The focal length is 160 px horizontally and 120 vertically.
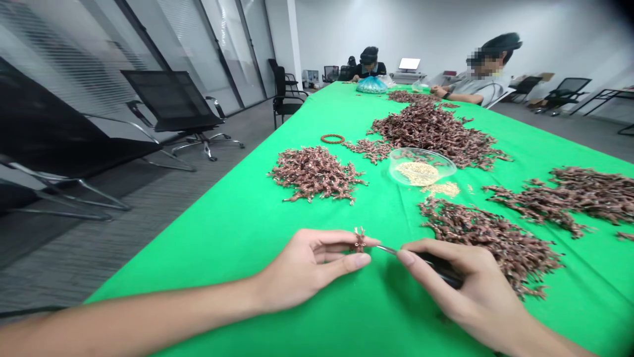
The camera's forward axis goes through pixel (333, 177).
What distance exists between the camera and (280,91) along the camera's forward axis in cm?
192.9

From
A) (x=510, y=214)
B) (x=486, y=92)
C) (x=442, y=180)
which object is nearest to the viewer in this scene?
(x=510, y=214)

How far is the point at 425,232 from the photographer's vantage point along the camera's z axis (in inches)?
10.40

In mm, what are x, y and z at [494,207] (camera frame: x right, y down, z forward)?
(328, 82, 320)

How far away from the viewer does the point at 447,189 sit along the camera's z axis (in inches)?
14.11

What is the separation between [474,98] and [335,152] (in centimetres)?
141.4

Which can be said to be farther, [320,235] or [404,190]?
[404,190]

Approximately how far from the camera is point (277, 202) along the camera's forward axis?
1.004ft

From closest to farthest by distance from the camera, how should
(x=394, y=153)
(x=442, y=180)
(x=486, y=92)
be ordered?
(x=442, y=180) < (x=394, y=153) < (x=486, y=92)

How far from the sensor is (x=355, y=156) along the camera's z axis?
46.1cm

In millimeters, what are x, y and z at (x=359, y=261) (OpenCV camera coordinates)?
(28, 122, 172)

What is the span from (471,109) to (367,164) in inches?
45.09

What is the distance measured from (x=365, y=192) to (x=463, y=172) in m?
0.298

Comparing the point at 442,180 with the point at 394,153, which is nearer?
the point at 442,180

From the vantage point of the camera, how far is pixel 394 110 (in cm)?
97.3

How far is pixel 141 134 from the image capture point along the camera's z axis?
3.447ft

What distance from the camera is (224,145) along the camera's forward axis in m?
1.748

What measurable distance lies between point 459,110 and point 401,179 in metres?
1.066

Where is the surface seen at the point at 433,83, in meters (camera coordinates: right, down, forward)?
(3.253, -4.126, 5.131)

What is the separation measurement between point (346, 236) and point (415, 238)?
0.470 ft

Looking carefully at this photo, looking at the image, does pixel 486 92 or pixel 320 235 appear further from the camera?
pixel 486 92

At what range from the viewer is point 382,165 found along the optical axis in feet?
1.396

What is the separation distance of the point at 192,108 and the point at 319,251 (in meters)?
2.646
